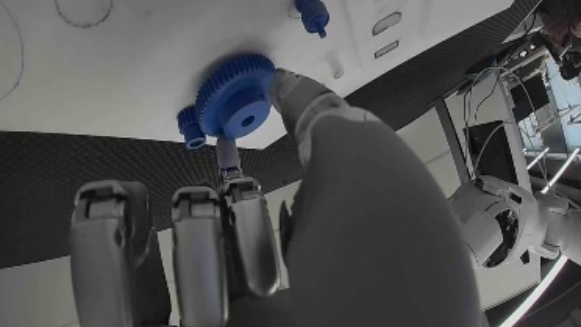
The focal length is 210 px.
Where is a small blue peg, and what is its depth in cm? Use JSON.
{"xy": [313, 10], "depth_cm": 9.9}
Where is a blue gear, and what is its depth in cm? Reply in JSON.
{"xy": [236, 96], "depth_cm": 13.0}
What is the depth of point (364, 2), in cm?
11.5
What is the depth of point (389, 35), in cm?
15.8
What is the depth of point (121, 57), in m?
0.08
